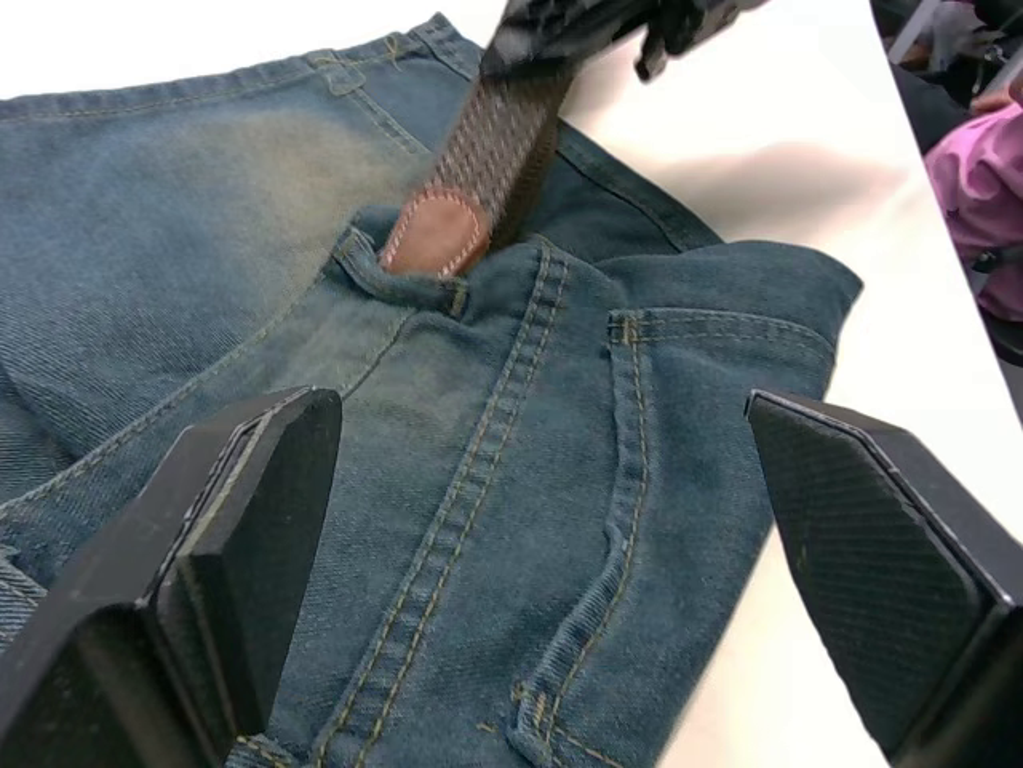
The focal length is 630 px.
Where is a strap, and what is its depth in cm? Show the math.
Pixel: (477, 196)
Opposite edges: (430, 272), (540, 77)
Apparent size = √((540 − 430)² + (272 − 77)²) = 224 px
Real size ≈ 8.6 cm
Distance = focal length × real size ÷ apparent size = 630 × 8.6 ÷ 224 = 24.2 cm
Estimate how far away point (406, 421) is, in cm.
20.6
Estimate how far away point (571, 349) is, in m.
0.230
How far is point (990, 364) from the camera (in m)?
0.280
